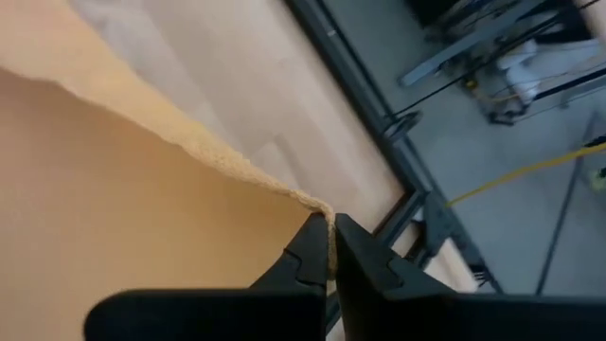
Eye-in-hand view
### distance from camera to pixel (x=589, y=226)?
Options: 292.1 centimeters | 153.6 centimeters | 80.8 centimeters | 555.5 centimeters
292.1 centimeters

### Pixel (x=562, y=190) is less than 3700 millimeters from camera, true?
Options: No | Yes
Yes

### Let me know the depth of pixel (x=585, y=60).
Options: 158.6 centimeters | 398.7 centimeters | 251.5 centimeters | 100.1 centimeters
251.5 centimeters

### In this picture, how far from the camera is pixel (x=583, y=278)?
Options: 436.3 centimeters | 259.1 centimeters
259.1 centimeters

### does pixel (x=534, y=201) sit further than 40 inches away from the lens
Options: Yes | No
Yes

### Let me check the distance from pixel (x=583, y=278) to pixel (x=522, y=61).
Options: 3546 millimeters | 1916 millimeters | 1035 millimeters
1916 millimeters

